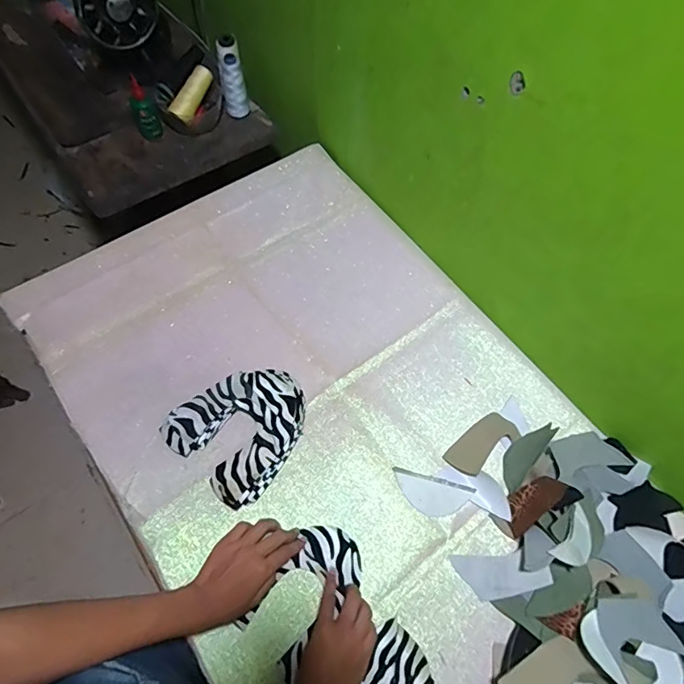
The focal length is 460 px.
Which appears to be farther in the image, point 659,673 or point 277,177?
point 277,177

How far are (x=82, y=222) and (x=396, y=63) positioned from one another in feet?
5.228

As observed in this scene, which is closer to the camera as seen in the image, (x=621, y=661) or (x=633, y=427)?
(x=621, y=661)

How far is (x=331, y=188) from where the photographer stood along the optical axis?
2.846ft

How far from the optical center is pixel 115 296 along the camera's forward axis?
76.1 cm

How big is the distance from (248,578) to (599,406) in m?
0.518

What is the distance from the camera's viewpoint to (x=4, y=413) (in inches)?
54.38

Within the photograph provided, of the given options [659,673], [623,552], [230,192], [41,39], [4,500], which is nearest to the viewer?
[659,673]

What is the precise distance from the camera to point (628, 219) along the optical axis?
478mm

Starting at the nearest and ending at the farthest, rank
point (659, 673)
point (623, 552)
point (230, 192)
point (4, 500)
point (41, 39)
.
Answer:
point (659, 673), point (623, 552), point (230, 192), point (41, 39), point (4, 500)

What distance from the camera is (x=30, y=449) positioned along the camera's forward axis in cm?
136.9

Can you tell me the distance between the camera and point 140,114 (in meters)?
0.854

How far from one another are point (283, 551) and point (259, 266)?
1.480 feet

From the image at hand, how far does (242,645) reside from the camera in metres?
0.548

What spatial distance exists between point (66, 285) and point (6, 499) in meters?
0.925

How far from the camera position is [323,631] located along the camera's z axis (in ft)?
1.689

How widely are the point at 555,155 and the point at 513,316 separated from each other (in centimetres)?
26.0

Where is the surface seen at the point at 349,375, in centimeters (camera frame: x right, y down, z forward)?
(1.2, 5.1, 70.6)

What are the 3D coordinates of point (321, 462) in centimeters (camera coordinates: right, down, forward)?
(-2.9, 16.8, 64.8)

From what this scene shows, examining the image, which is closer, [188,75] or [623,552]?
[623,552]

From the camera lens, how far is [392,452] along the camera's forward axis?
65.9cm

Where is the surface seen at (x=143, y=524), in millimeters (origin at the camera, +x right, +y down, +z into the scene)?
(-257, 237, 602)

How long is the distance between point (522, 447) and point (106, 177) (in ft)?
2.853
